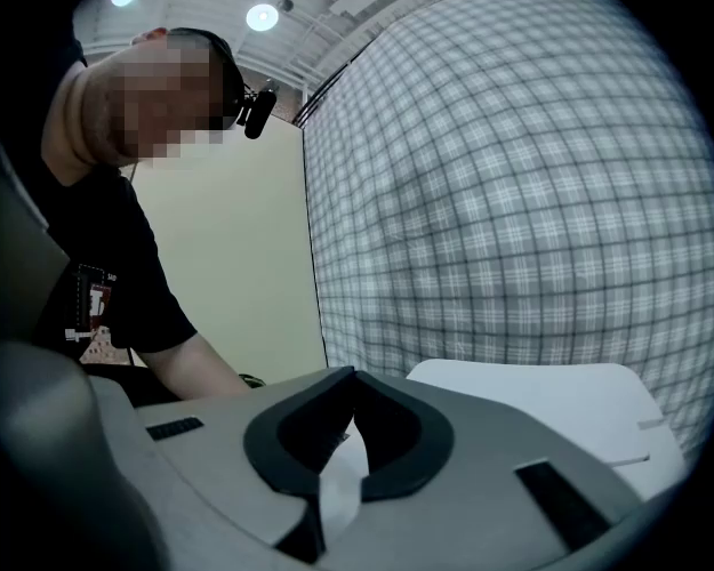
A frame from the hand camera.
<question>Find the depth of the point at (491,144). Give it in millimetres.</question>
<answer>253mm</answer>
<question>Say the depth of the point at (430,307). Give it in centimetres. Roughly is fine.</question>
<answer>43cm</answer>
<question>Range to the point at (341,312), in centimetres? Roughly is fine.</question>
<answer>75cm</answer>
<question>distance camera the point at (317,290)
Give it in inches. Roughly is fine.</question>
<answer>36in</answer>
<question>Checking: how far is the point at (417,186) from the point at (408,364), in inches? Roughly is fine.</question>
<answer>20in</answer>
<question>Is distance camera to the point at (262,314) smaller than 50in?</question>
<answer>Yes</answer>
